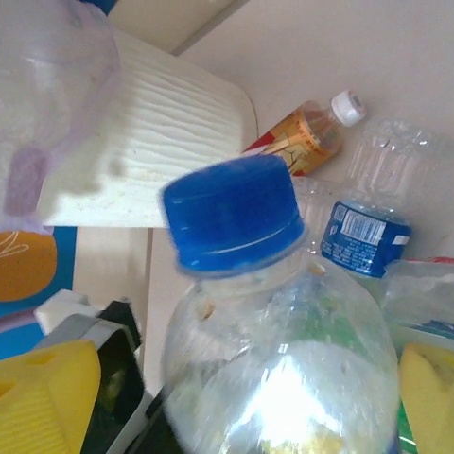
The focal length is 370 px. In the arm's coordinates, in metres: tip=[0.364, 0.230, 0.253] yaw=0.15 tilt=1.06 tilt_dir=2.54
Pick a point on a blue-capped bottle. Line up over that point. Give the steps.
Blue-capped bottle: at (280, 361)
Where the gripper would land: (249, 359)
Offset right in the picture: about 0.010 m
Offset up in the picture: about 0.000 m
Picture right, in the arm's axes = (cos(yaw), sin(yaw)) = (cos(0.15), sin(0.15)) = (0.989, 0.149)
Picture up, in the arm's axes = (-sin(yaw), cos(yaw)) = (-0.149, 0.989)
Move = offset right * picture right + offset up * picture up = 0.010 * (0.989, 0.149) + 0.000 * (-0.149, 0.989) = (0.010, 0.001) m
Goal = tip + move = (0.364, 0.230) + (0.010, 0.001) = (0.374, 0.231) m
Length of the move = sqrt(0.010^2 + 0.001^2) = 0.010 m
Lined up before the move (within 0.02 m)? 0.010 < 0.02, so yes
